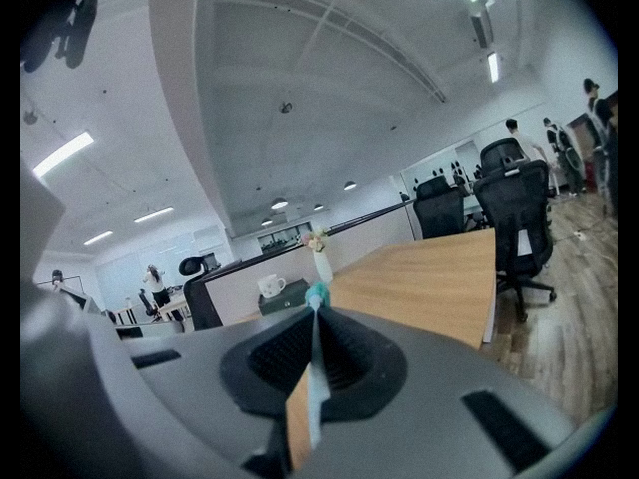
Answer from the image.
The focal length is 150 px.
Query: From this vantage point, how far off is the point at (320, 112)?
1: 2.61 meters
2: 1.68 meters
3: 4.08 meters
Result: 1
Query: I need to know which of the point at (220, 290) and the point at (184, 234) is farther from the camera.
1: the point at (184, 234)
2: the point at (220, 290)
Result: 1
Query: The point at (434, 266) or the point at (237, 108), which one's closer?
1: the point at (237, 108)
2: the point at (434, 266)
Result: 2
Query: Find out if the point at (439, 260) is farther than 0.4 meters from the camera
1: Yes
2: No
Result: 1
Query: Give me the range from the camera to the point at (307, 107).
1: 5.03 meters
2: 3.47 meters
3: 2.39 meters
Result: 3
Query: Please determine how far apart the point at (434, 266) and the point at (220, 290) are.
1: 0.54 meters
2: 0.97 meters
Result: 2
